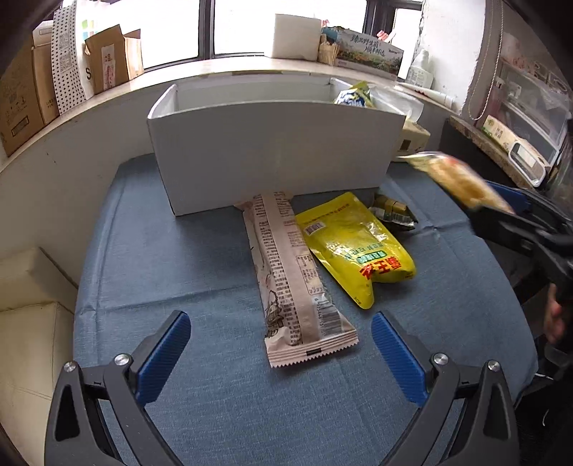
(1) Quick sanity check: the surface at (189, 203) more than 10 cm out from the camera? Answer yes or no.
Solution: Yes.
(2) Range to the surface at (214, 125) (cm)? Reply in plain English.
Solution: Looks like 16.7 cm.
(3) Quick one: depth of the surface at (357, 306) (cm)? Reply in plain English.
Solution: Somewhere near 18.4 cm.
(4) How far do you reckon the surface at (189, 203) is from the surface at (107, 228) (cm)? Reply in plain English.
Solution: Around 12.3 cm.
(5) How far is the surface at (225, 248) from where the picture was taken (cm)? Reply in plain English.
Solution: Somewhere near 21.2 cm.
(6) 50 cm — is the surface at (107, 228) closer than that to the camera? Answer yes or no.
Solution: Yes.
